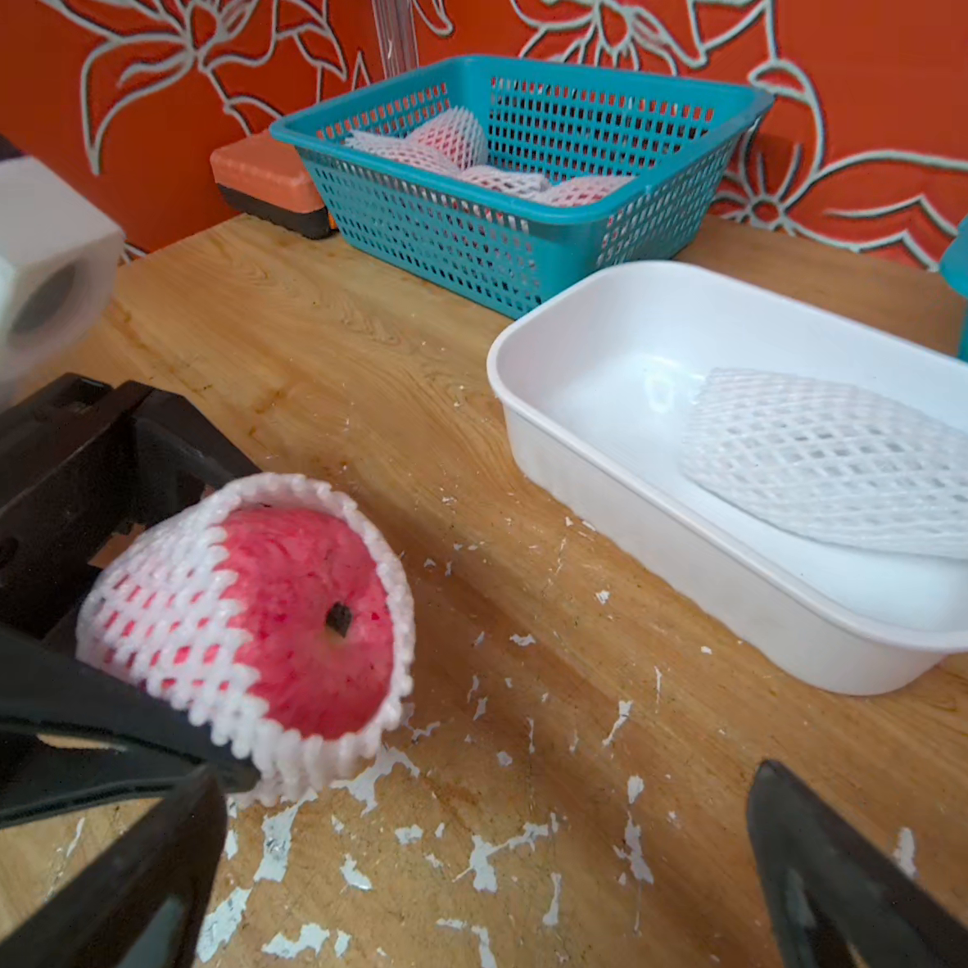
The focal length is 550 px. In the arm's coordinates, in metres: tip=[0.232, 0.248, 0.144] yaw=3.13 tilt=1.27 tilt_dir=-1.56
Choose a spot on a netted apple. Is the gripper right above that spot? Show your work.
Netted apple: pixel (308, 621)
Where the gripper would land: (520, 940)
Gap right in the picture ≈ -0.049 m
Gap up in the picture ≈ 0.043 m
Picture right, in the arm's axes = (cos(yaw), sin(yaw)) = (cos(3.13), sin(3.13)) = (-1.000, 0.012)
Picture up, in the arm's axes = (-sin(yaw), cos(yaw)) = (-0.012, -1.000)
Move = gap right × picture right + gap up × picture up = -0.049 × (-1.000, 0.012) + 0.043 × (-0.012, -1.000) = (0.048, -0.044) m
Goal = tip + move = (0.232, 0.248) + (0.048, -0.044) = (0.280, 0.204) m
Distance to move = √(0.048² + (-0.044)²) = 0.065 m
Lined up (within 0.02 m)? 0.065 ≥ 0.02, so no
